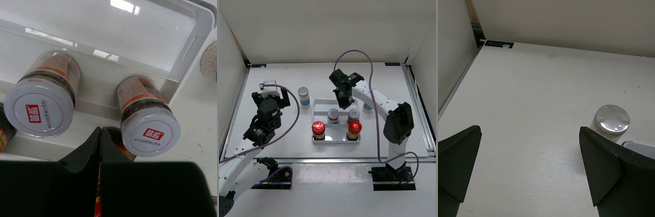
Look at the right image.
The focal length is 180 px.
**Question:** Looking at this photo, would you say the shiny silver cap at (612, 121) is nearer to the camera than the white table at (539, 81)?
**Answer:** yes

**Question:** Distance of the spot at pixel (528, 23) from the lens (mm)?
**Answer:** 614 mm

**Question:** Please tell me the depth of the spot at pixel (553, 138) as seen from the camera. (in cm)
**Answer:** 45.4 cm

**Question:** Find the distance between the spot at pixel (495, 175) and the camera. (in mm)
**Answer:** 399 mm

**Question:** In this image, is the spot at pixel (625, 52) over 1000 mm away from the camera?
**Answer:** no

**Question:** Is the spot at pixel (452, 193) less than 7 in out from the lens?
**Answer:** yes

